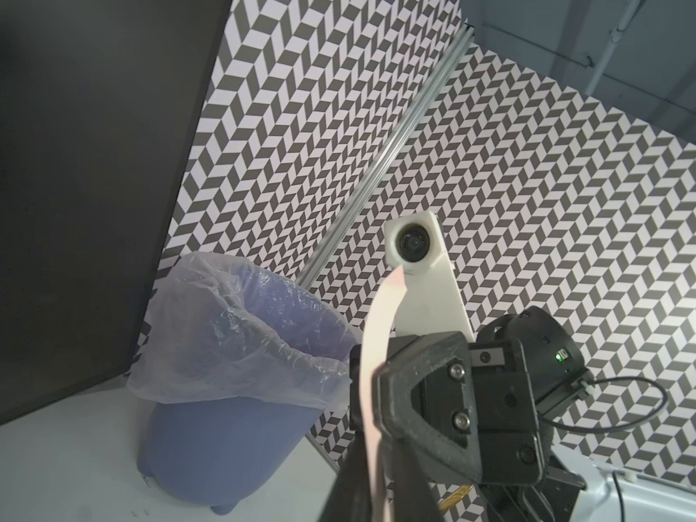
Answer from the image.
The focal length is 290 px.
What is the distance between the camera and the point at <411, 118>?
A: 45 inches B: 30 inches
B
Is the separation between the point at <192, 75> and the camera under 20 inches?
A: No B: Yes
B
From where this photo was taken, how far away is the point at <221, 110>?
A: 17 inches B: 27 inches
A
Tell me the distance from the viewpoint to the point at <265, 57>.
A: 8 inches B: 11 inches C: 17 inches
C
From this vantage point, how far off is the point at <690, 399>?
A: 21 inches B: 36 inches C: 64 inches D: 114 inches
A
When you look at this picture and think about how far things are from the camera, which would you say is nearer, the point at <188, 434> or the point at <555, 460>?
A: the point at <555, 460> B: the point at <188, 434>
A
